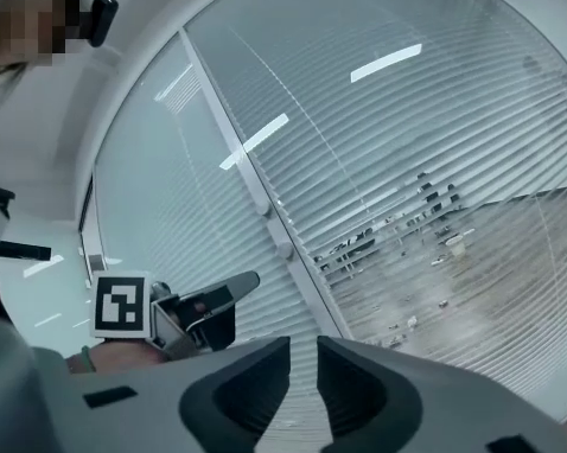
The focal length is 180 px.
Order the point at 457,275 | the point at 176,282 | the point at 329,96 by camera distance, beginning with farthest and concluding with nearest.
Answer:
1. the point at 176,282
2. the point at 329,96
3. the point at 457,275

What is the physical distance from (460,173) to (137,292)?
50.8 centimetres

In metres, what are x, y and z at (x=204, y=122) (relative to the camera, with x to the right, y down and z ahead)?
(-0.240, -0.317, 0.501)

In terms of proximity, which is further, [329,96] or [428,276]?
[329,96]

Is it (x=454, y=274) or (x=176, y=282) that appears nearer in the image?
(x=454, y=274)

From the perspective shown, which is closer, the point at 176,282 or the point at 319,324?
the point at 319,324

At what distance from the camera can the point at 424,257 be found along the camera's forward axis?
0.27 meters

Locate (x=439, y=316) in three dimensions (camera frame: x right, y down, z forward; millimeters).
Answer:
(298, 164, 241)

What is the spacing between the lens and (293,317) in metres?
0.37

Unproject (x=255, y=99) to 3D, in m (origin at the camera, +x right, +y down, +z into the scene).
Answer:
(-0.077, -0.336, 0.432)

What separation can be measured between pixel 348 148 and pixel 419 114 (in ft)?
0.54

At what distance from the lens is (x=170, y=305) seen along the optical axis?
0.17 meters

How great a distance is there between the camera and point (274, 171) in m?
0.40

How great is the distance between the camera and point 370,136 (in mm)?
318

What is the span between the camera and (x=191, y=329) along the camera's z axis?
16.9cm

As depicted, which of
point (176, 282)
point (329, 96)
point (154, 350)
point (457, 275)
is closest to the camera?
point (154, 350)

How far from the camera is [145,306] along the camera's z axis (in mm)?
143

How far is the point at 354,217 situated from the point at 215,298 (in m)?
0.27

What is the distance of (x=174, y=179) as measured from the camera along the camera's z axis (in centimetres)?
54.3

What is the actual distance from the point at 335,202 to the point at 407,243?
0.16 meters

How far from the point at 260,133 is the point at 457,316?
1.918 feet

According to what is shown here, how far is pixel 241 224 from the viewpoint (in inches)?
16.93

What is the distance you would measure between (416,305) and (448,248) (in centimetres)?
12.4
